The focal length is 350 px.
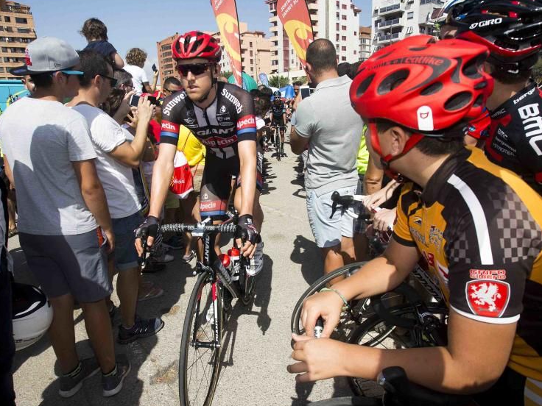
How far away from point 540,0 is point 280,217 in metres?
4.91

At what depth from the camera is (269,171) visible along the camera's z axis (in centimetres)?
1033

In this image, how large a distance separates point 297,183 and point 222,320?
241 inches

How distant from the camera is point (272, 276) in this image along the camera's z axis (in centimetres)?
444

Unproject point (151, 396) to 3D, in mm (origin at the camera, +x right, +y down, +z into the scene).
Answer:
(-912, 1472, 2725)

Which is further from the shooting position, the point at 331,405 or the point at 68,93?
the point at 68,93

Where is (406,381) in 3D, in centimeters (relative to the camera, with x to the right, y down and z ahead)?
(41, 55, 109)

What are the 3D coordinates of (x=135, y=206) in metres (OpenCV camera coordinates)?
(-1.22, 0.03, 3.20)

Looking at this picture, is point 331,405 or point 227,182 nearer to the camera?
point 331,405

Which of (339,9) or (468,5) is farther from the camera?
(339,9)

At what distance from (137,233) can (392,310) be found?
5.60 ft

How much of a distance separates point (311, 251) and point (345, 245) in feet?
5.07

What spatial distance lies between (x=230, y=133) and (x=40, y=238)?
5.70 feet

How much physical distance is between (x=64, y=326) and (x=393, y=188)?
2647mm

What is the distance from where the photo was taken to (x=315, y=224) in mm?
3530

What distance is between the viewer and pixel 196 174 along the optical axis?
4828mm

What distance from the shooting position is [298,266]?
467 centimetres

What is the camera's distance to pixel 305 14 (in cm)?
922

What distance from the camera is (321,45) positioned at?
3415 millimetres

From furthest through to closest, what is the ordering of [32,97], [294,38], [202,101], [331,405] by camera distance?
[294,38] → [202,101] → [32,97] → [331,405]

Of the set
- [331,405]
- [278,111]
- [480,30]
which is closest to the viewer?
[331,405]

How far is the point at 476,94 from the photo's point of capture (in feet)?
4.00

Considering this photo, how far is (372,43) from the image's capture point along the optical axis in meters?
77.6
